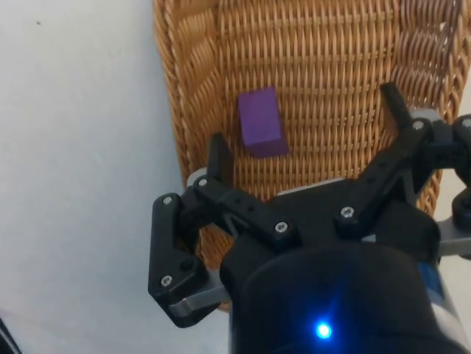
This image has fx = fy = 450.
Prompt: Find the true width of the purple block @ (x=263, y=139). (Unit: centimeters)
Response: About 3.1 centimeters.

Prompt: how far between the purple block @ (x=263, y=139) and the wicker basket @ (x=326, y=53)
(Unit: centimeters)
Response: 7.7 centimeters or so.

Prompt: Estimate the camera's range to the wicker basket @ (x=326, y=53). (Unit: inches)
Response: Depth: 12.9 inches.

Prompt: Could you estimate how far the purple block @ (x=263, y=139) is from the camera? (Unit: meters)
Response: 0.339 meters from the camera.

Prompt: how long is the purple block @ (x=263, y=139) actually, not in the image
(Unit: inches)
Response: I make the purple block @ (x=263, y=139) about 2.2 inches.

